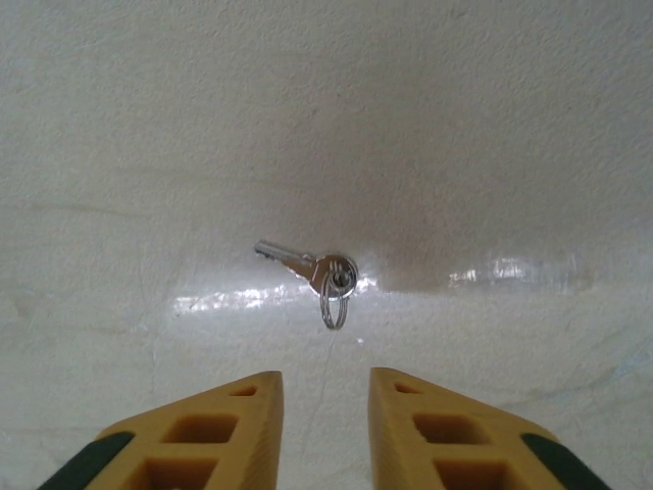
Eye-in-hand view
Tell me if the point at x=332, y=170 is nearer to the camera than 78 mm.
No

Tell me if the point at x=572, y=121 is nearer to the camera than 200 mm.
Yes

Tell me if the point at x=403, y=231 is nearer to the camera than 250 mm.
Yes

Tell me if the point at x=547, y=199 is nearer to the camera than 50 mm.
No

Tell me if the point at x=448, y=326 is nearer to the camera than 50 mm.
No

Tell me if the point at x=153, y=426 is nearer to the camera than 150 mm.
Yes

